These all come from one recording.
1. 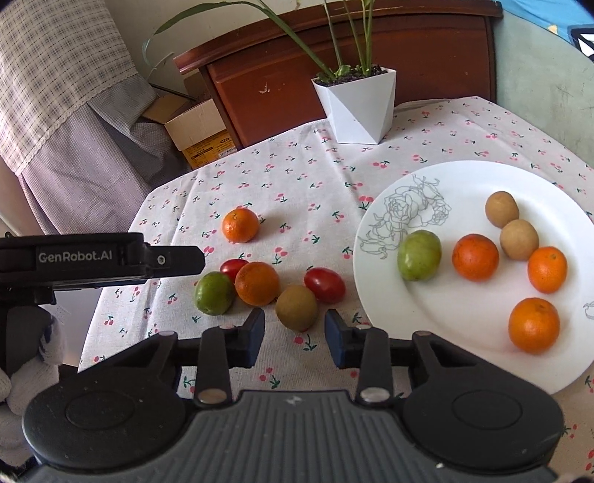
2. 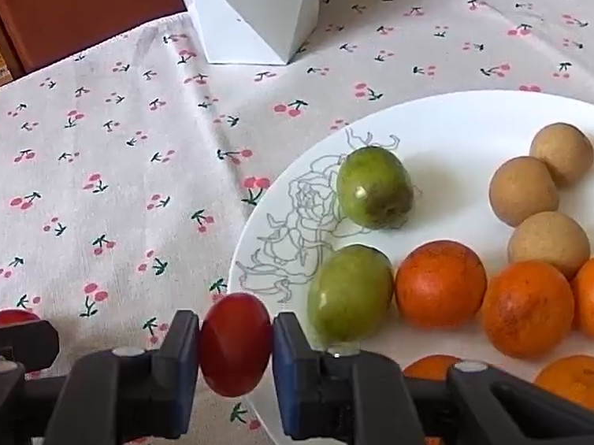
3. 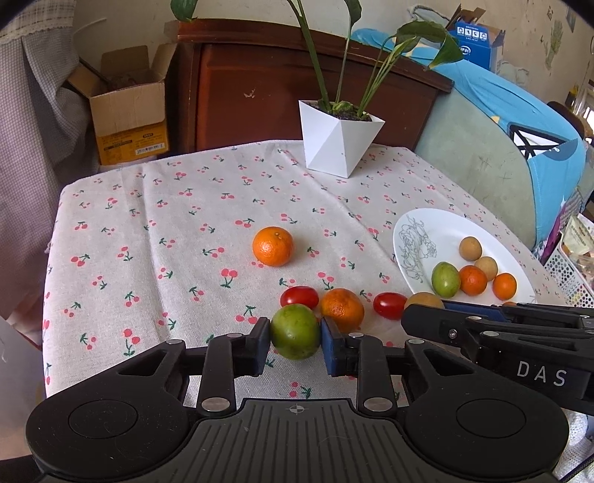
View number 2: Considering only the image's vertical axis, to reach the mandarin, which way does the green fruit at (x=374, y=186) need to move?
down
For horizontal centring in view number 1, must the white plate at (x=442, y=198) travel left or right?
left
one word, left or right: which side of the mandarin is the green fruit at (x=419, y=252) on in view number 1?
right
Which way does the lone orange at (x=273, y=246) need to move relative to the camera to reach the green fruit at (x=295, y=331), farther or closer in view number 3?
closer
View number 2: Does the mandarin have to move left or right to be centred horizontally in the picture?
left
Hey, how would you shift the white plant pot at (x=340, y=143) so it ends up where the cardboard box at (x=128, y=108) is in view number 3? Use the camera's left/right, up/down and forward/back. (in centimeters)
left by 31.3 cm / up by 9.4 cm / forward by 1.3 cm
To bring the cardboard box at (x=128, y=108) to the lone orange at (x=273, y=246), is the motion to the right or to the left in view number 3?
right
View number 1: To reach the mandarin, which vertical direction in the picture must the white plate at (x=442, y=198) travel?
down
